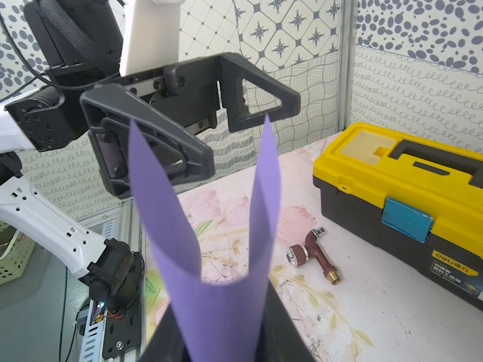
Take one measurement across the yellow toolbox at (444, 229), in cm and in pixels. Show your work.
True span ≈ 22.4 cm
Edges: (431, 280), (465, 150)
Apparent span = √((465 - 431)² + (280 - 150)²) = 134 px
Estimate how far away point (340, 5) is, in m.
0.702
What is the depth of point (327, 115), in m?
0.869
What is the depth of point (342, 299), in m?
0.451
